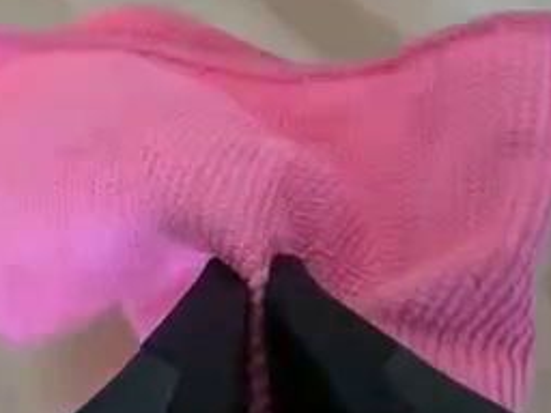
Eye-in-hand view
| the point at x=181, y=401-to-point at x=235, y=308 depth gap | 2.2 cm |
| the cloth at x=261, y=239-to-point at x=321, y=48 depth gap | 16.3 cm |
| the point at x=405, y=358 distance to camera | 7.4 cm |
